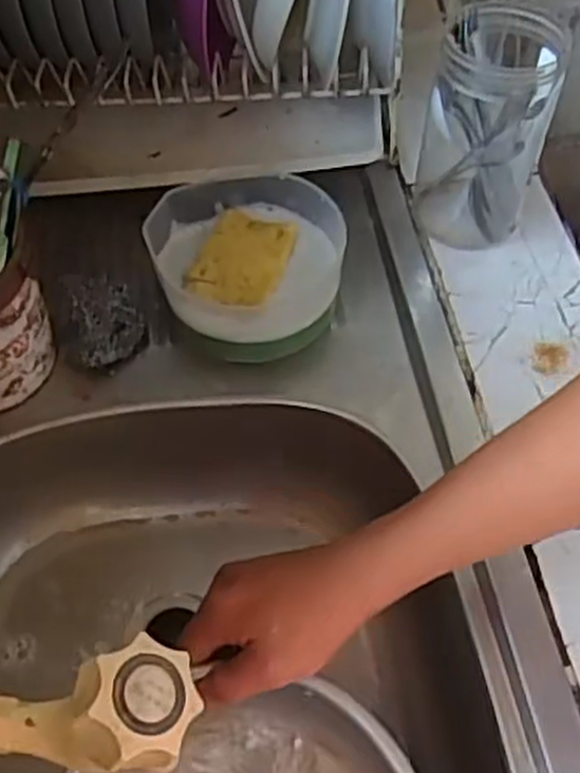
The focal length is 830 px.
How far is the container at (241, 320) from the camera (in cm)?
64.7
